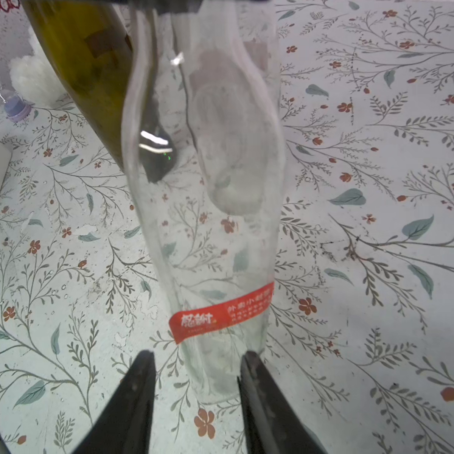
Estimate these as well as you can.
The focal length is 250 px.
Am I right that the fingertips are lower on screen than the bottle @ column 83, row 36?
yes
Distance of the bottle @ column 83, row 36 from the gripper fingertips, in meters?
~0.240 meters
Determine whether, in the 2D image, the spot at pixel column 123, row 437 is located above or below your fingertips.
below
